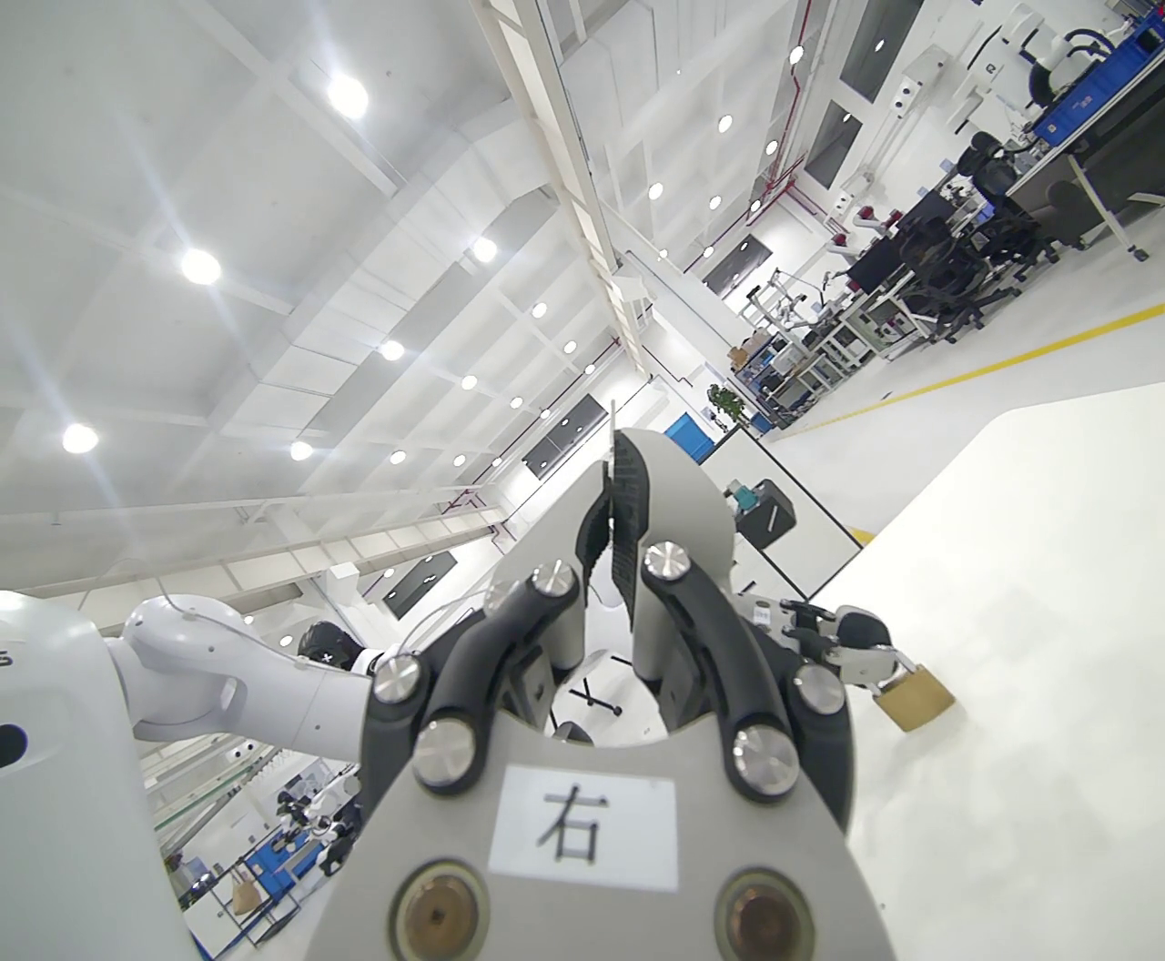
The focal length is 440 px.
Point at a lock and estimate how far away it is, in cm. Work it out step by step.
Position in the image: (916, 693)
Edges: (887, 715), (929, 672)
Apparent size = √((929 - 887)² + (715 - 672)²) = 60 px
Real size ≈ 4.4 cm
Depth = focal length × real size / apparent size = 440 × 4.4 / 60 = 32.3 cm
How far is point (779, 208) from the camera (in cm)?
612.6
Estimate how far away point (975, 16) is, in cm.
407.0
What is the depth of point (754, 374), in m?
6.082
